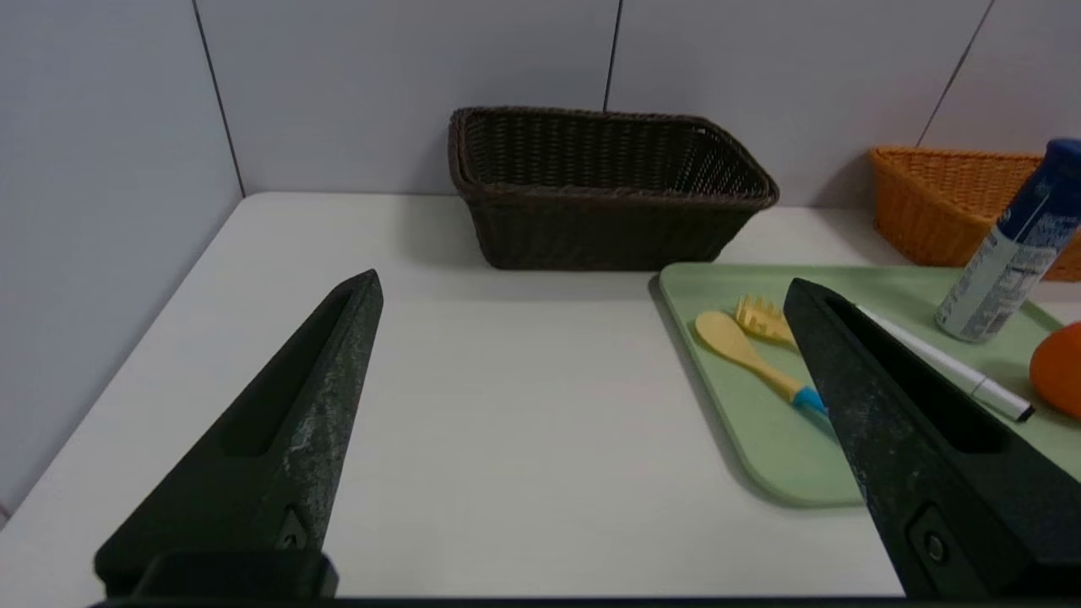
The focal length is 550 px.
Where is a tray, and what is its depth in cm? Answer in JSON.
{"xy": [794, 458], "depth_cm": 36.6}
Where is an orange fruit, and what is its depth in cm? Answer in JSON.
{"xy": [1056, 357], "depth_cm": 41.2}
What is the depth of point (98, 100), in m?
0.369
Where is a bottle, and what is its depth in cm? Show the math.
Location: (1026, 241)
Endpoints: (996, 224), (1053, 263)
Apparent span = √((1053 - 996)² + (263 - 224)²) = 69 px
True span ≈ 5.2 cm
Depth = focal length · true span / apparent span = 550 · 5.2 / 69 = 41.4 cm
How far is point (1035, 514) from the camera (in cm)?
6.7
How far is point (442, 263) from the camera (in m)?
0.526
